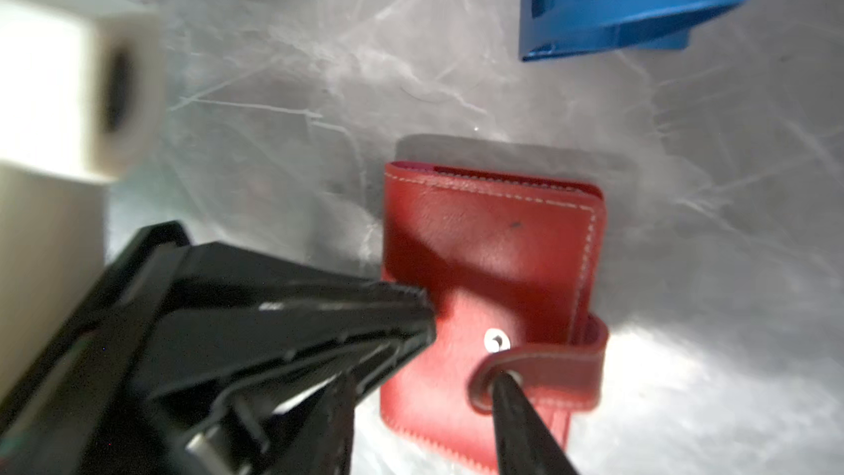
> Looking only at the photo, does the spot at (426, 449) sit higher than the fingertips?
no
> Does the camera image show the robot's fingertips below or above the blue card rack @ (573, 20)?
below
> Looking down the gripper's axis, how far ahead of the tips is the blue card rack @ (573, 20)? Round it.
2 cm
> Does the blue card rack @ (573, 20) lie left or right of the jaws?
right
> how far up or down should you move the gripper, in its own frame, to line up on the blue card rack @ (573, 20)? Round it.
up 9 cm
